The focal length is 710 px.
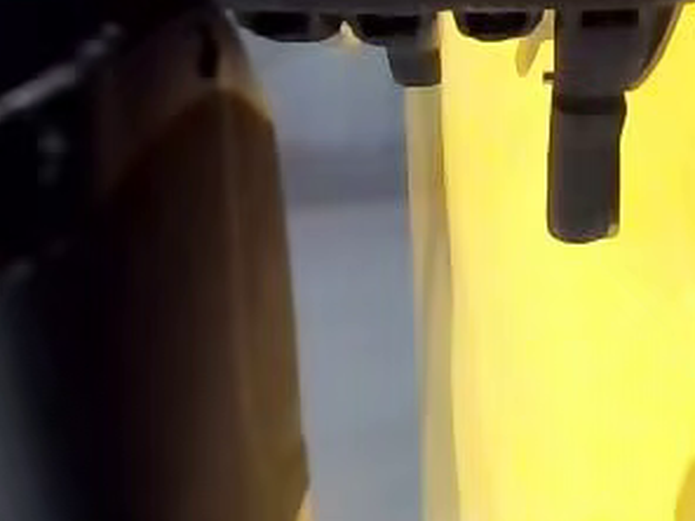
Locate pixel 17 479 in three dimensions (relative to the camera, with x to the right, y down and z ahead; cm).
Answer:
(-1.8, 1.2, 4.1)

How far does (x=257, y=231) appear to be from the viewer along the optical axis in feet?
0.194

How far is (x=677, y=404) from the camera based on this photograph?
137 millimetres

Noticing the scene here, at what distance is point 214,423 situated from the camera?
5.3 centimetres

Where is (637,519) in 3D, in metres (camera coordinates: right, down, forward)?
(0.063, 0.056, 0.156)

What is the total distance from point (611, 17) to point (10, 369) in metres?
0.077

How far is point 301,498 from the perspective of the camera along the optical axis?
7.3cm

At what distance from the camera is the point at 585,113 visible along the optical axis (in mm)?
125

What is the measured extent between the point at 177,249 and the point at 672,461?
0.127 m

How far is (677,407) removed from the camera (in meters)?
0.137

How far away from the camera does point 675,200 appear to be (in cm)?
12.5

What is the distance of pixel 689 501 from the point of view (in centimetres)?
13.9

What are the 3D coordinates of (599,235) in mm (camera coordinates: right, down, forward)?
(49, -4, 135)

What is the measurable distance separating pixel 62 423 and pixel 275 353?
2.4 cm

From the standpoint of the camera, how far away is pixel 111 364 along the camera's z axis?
0.044m
